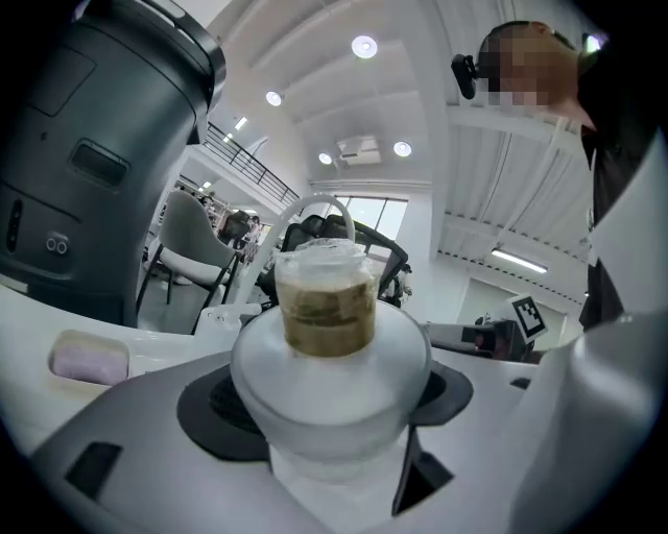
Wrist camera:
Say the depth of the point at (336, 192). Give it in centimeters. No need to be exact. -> 600 cm
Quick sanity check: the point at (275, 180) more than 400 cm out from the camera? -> yes
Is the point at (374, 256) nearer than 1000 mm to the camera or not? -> yes
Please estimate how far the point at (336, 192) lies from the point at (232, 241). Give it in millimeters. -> 4810 mm
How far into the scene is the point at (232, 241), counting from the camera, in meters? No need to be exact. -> 2.39 m
